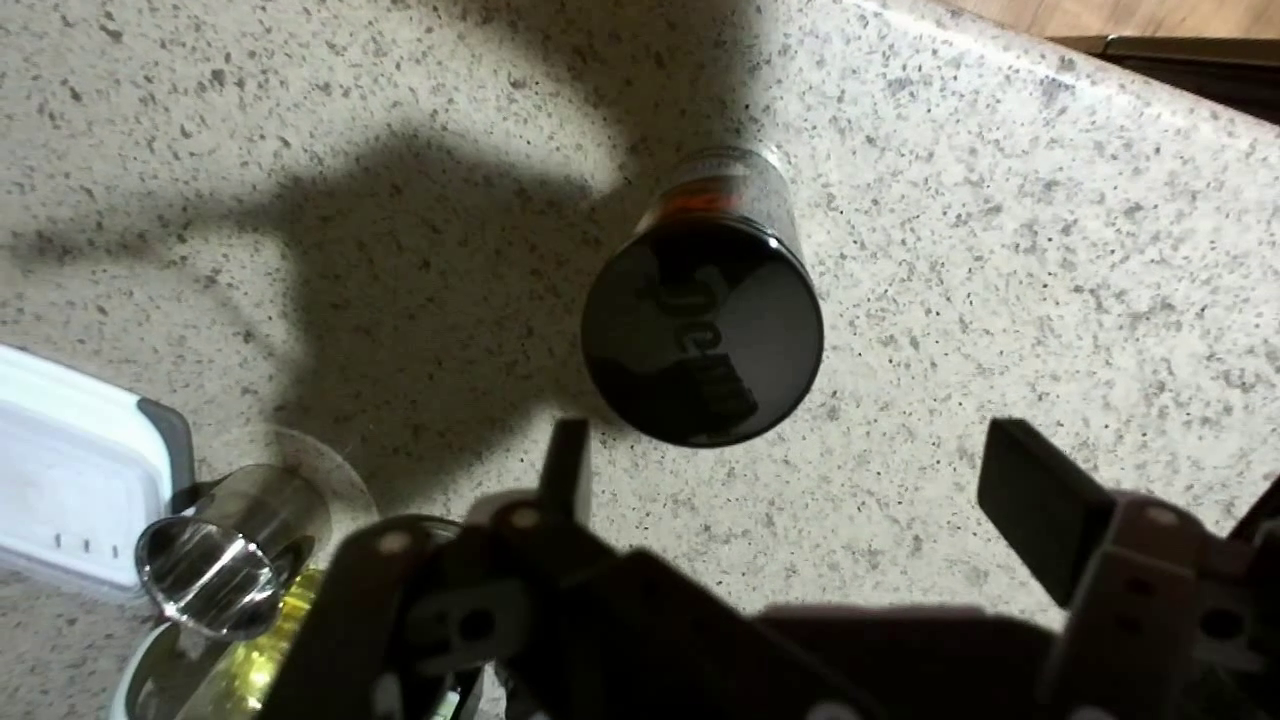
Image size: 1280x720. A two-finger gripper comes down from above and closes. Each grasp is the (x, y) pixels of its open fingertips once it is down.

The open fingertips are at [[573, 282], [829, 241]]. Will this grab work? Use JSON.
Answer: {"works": true}

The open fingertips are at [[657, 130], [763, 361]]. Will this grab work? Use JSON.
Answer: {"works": false, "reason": "finger_hits_object"}

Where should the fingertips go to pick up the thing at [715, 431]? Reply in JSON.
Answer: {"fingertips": [[582, 290], [835, 328]]}

